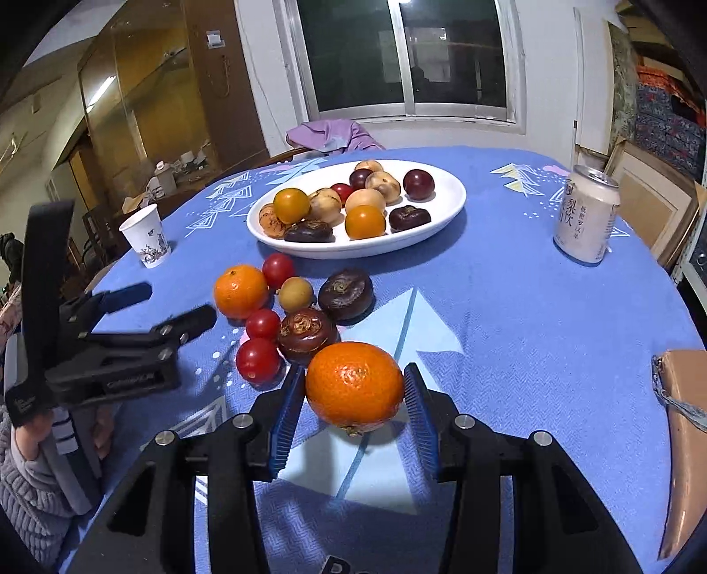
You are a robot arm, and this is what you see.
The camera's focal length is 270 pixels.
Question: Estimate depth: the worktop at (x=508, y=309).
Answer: ~7.3 inches

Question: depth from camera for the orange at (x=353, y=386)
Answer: ~4.1 inches

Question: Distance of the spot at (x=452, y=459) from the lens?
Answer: ~2.4 inches

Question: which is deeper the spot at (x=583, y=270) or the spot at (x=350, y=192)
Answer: the spot at (x=350, y=192)

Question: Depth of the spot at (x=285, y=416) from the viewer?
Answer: ~3.2 inches

